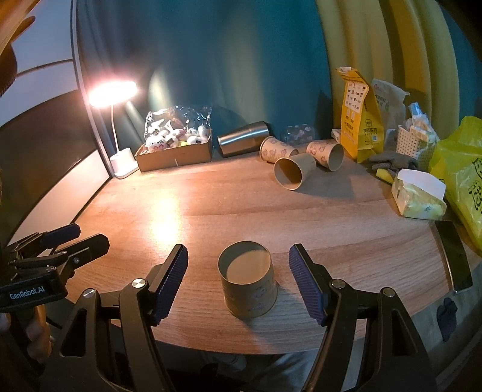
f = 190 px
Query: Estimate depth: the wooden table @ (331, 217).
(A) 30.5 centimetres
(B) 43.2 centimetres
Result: (A)
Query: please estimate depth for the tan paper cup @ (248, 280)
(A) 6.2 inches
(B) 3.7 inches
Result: (A)
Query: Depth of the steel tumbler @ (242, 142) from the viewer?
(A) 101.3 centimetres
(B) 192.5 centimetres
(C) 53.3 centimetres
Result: (C)
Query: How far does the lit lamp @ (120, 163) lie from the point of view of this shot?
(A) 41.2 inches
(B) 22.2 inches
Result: (B)
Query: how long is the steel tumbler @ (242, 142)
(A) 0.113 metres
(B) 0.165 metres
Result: (B)
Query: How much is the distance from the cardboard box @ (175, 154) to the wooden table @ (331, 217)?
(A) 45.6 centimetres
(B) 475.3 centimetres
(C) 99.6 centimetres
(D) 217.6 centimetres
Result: (A)
